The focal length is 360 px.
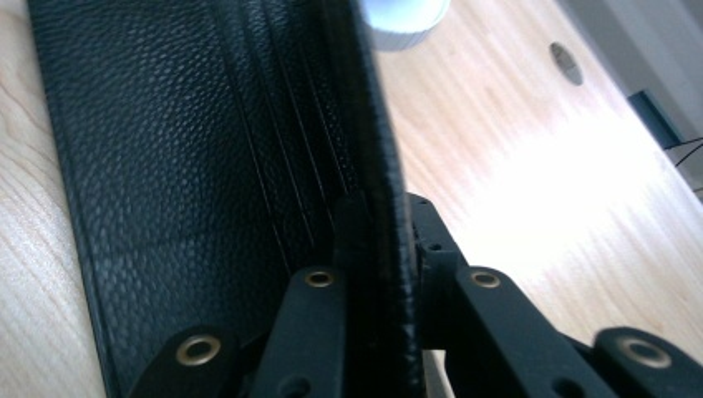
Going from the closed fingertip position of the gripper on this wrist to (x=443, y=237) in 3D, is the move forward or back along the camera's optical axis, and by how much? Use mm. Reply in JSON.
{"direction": "back", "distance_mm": 31}

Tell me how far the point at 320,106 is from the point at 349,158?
2.6 centimetres

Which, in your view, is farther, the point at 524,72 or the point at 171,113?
the point at 524,72

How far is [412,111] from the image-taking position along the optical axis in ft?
0.662

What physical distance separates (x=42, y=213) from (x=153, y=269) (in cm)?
4.3

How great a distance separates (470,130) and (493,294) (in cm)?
17.5

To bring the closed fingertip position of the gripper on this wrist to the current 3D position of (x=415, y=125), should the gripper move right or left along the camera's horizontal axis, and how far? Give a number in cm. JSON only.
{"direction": "right", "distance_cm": 2.7}

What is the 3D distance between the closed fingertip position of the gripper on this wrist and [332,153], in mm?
40

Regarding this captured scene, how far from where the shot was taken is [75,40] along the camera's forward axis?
0.323ft

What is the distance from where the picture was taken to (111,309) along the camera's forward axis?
82mm

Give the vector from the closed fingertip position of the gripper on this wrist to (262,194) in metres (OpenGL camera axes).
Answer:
(-0.038, 0.008, -0.005)

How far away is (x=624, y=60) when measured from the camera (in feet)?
3.579

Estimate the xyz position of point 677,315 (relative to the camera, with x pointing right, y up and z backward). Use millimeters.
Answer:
(250, -90, -274)

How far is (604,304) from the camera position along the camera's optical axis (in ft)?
0.754

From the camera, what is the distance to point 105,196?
0.291 ft

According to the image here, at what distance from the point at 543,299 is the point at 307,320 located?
185mm

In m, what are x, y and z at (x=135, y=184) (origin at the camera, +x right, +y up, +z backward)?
(-0.056, 0.004, -0.093)

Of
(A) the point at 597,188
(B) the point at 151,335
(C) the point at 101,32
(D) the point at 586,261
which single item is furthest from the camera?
(A) the point at 597,188

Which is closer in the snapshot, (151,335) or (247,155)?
(151,335)

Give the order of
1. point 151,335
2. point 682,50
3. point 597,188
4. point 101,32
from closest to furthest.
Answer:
point 151,335 → point 101,32 → point 597,188 → point 682,50

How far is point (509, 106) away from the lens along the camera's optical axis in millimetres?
260

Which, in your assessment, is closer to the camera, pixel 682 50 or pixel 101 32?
pixel 101 32

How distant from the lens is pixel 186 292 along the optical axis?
0.090 m

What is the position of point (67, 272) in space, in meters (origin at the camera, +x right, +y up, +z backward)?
(-0.079, -0.021, -0.099)

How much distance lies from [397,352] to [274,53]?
0.132 m

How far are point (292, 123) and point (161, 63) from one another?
48 millimetres

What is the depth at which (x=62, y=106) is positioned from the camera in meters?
0.093
